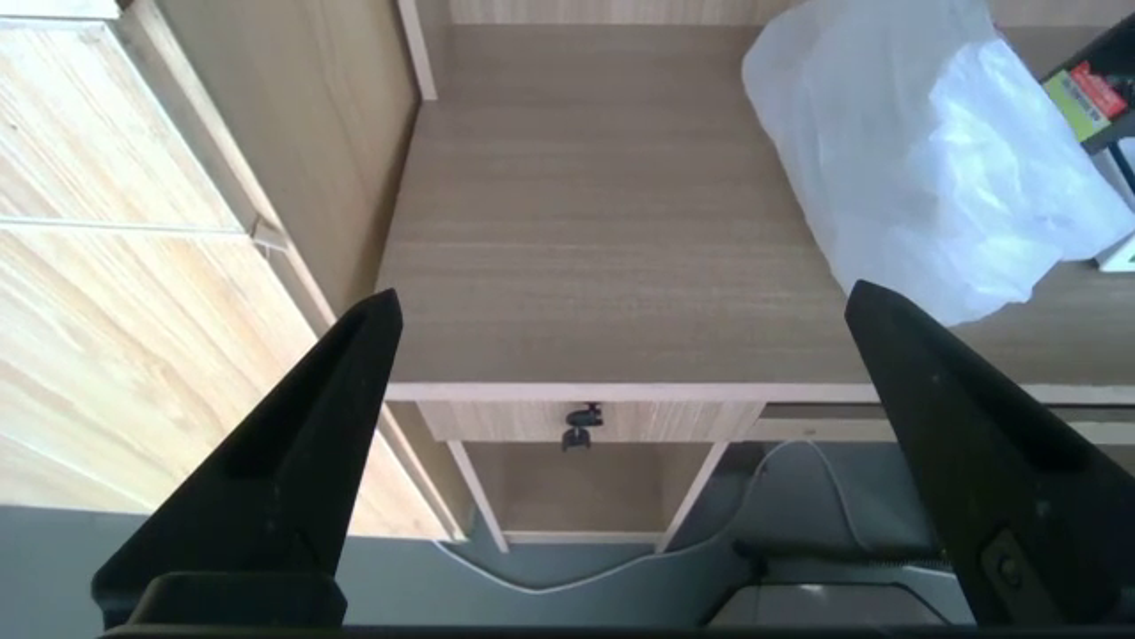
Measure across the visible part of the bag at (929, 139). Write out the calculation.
Actual size ≈ 17.3 cm
Edges: (807, 220), (1031, 74)
Size in pixels = sqrt((1031 - 807)^2 + (220 - 74)^2) = 267 px
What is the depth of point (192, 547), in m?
0.07
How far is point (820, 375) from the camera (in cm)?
42.1
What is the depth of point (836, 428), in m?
0.53
